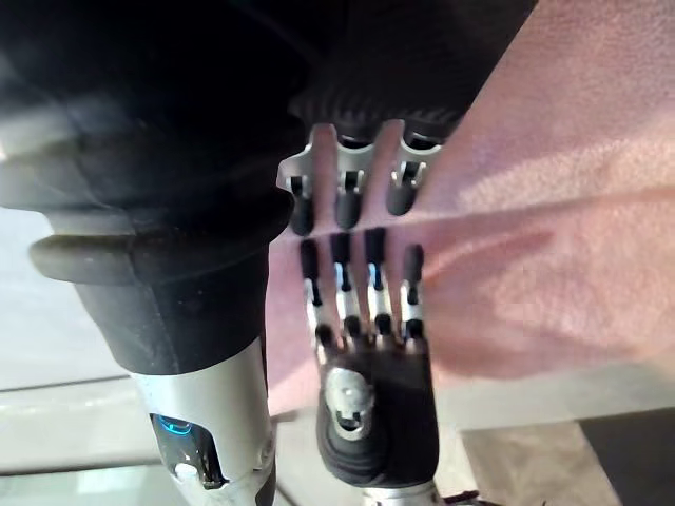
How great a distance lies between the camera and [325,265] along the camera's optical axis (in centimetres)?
24.7

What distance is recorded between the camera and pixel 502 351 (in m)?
0.311

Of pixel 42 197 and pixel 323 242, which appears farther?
pixel 323 242

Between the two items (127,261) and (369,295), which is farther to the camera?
(369,295)

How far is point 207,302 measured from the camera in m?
0.078

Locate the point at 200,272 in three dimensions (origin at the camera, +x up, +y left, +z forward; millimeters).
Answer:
(-2, 27, 67)

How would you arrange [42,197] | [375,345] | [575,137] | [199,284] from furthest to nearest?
[375,345]
[575,137]
[199,284]
[42,197]

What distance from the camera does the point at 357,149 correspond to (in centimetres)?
13.7

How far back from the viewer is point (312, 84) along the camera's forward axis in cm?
8.6

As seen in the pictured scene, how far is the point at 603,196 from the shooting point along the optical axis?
0.707 feet

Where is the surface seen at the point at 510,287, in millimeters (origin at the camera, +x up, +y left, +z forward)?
(-18, -146, 250)

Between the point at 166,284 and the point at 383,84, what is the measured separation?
0.082 meters

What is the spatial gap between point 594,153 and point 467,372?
9.10 inches

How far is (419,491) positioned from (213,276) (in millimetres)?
233

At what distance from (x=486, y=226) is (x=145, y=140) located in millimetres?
192

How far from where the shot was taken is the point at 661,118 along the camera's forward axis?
0.180 metres

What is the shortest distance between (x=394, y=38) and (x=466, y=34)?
0.052 feet

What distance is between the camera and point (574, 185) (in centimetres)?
21.0

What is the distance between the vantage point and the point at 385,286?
0.814 feet

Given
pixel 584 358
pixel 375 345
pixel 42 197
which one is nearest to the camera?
pixel 42 197

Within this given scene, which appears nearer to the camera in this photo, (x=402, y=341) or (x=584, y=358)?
(x=402, y=341)

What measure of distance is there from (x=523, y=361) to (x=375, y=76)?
0.340 m

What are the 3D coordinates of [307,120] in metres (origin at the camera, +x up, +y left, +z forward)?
(0.042, 0.006, 0.092)
